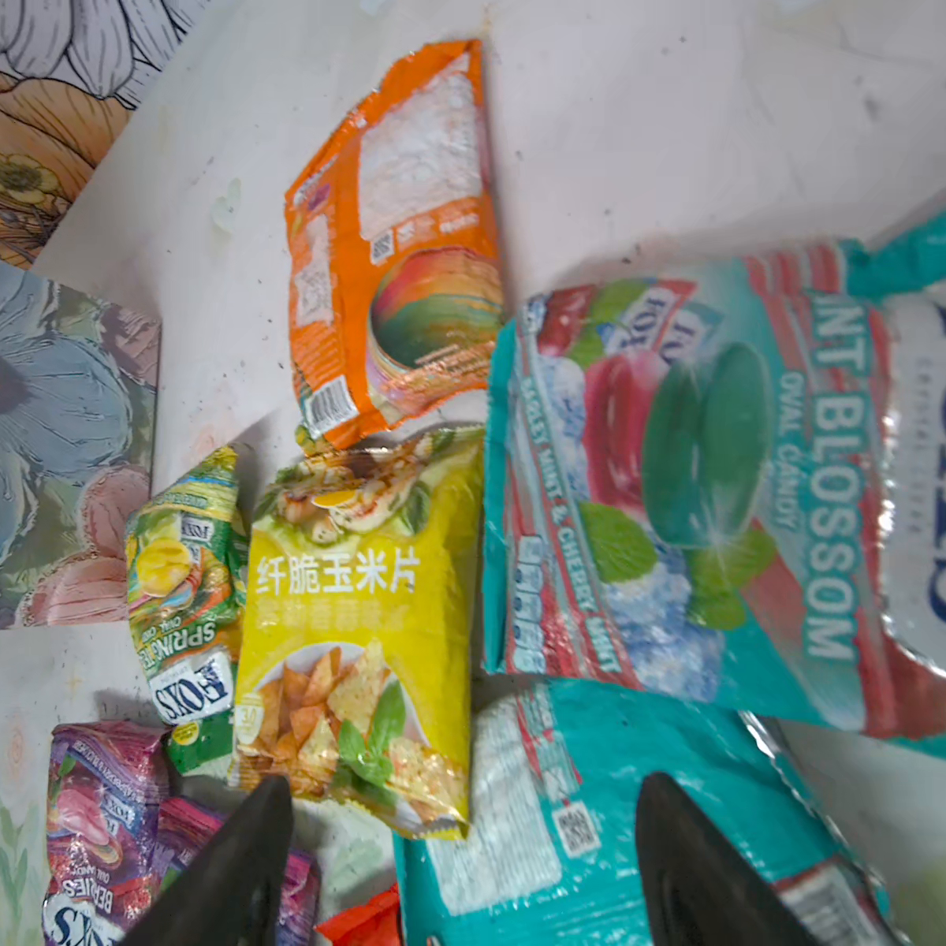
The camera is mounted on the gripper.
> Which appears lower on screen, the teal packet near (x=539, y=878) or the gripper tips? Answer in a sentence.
In the frame, the teal packet near (x=539, y=878) appears lower than the gripper tips.
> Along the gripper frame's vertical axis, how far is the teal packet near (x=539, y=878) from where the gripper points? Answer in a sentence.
The gripper's vertical error to the teal packet near (x=539, y=878), expressed in its own frame, is 8.6 centimeters down.
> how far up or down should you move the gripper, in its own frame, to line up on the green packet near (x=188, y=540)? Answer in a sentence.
The gripper's vertical error to the green packet near (x=188, y=540), expressed in its own frame, is 6.4 centimeters down.
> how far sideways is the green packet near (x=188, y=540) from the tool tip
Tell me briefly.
Should be 15.5 centimeters to the left.
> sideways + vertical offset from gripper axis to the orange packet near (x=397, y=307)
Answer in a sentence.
Move 3.0 centimeters to the left and 5.5 centimeters up.
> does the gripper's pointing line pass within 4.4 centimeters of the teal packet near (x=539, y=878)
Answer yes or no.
No.
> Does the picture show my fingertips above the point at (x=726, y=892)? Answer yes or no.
Yes.
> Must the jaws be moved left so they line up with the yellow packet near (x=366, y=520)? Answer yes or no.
Yes.
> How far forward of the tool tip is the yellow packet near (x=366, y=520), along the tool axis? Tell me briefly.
About 12.8 centimeters.
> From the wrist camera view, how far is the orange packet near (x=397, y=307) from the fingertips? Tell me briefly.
Approximately 17.6 centimeters.
